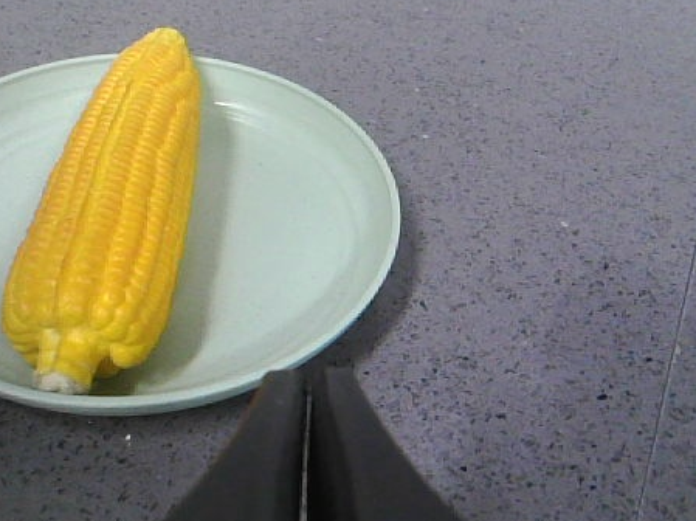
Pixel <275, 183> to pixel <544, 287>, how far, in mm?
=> About 113 mm.
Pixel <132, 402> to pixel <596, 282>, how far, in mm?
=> About 180 mm.
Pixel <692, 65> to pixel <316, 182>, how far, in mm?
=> About 240 mm.
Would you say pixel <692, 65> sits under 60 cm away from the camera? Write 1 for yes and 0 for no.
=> 1
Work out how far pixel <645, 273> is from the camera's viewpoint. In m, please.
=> About 0.307 m.
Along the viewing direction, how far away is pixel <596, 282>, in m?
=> About 0.300 m.
